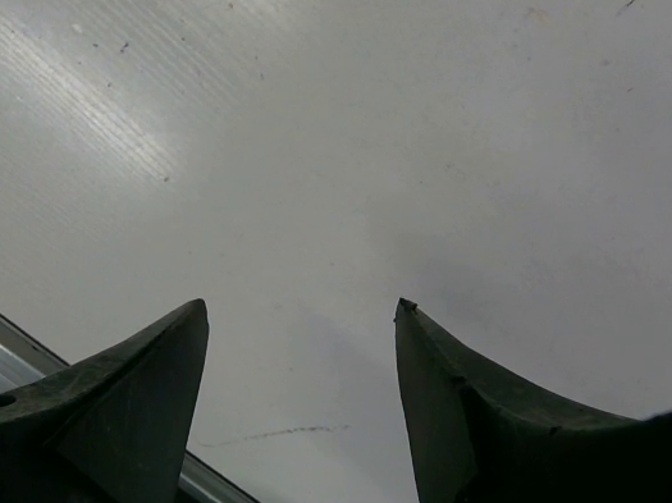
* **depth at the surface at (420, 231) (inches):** 11.7
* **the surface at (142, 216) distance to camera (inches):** 11.6
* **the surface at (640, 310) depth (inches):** 12.2
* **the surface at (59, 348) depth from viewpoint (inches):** 12.3
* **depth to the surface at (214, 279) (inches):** 11.9
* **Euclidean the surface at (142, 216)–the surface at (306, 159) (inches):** 4.0
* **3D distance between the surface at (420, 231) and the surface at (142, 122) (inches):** 6.7
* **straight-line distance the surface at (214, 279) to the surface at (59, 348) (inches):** 4.4
